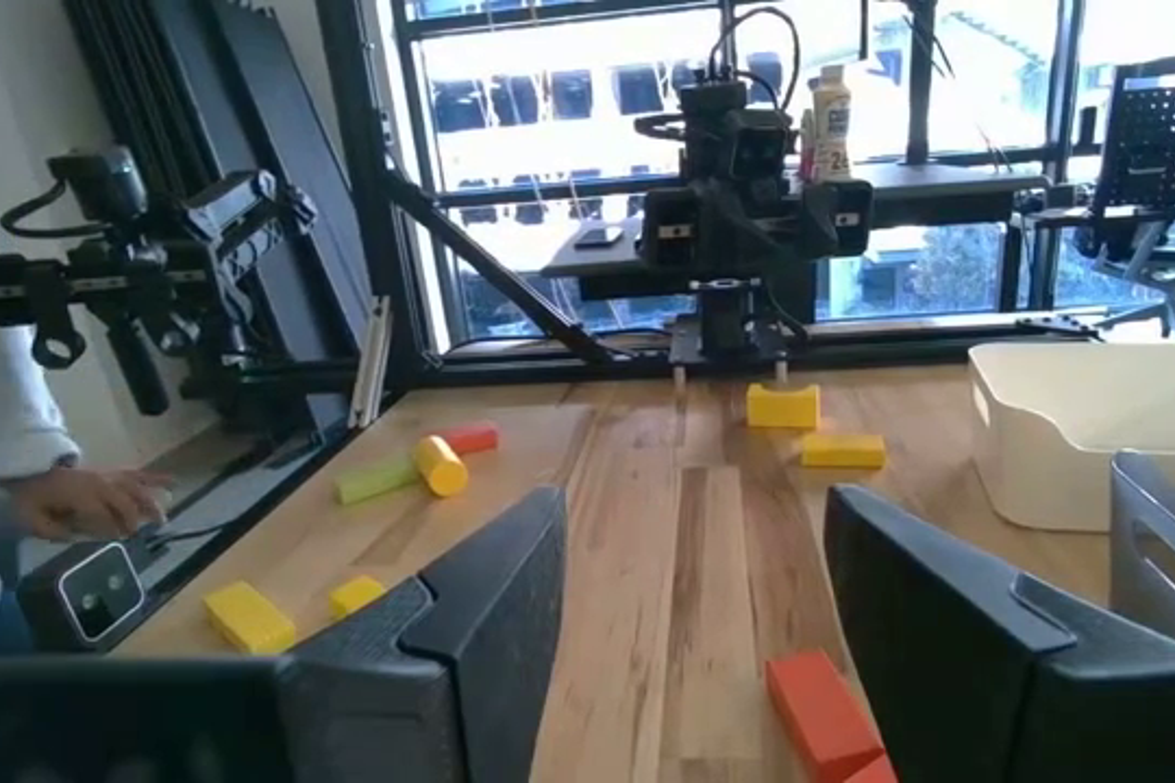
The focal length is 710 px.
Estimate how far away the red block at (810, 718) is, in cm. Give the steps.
Physical size ≈ 3.2 cm
Endpoints: (787, 732), (852, 696)
Size in the image = √((852 - 787)² + (732 - 696)²) = 74 px
Distance = focal length × physical size / size in the image = 710 × 3.2 / 74 = 30.7 cm
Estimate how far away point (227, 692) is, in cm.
3.5
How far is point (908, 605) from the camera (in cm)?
8.1
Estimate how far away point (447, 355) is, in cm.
80.3
